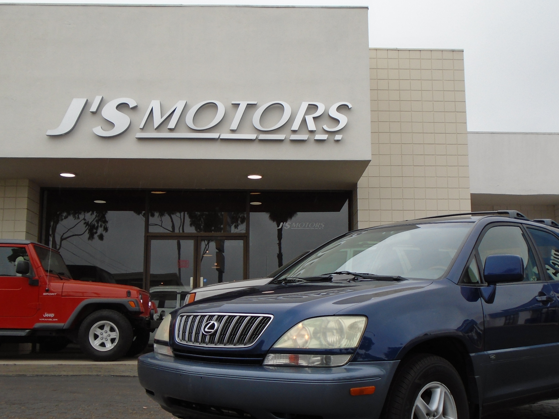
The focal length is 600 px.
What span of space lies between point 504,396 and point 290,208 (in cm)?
972

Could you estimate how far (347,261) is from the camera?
443cm

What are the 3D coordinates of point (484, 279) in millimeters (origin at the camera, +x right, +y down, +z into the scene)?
(1291, 440, 3769)

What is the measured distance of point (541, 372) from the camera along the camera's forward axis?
4.00 m

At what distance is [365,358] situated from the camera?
2936 mm

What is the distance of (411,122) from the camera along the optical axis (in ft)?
42.2

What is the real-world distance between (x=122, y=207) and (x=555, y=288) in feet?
34.3

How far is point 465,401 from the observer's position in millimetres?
3352

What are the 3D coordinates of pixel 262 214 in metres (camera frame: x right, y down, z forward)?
(-0.38, 0.11, 13.24)

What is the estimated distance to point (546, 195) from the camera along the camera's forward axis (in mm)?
17094

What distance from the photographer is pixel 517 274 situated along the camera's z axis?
370 cm

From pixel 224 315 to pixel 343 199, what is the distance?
10280mm

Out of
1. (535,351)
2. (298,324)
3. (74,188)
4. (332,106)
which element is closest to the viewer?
(298,324)

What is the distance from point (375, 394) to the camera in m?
2.87

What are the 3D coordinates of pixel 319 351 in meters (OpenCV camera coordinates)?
(0.20, 0.70, 2.94)

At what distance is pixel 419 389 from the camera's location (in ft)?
10.1

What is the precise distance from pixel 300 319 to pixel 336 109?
327 inches

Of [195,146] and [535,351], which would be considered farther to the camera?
[195,146]

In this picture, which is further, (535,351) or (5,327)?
(5,327)

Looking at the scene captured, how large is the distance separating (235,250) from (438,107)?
5333 mm

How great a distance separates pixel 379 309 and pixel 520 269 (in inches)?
45.7

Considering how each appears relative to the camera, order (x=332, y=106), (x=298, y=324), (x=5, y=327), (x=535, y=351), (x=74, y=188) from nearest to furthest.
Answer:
(x=298, y=324), (x=535, y=351), (x=5, y=327), (x=332, y=106), (x=74, y=188)

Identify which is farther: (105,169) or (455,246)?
(105,169)
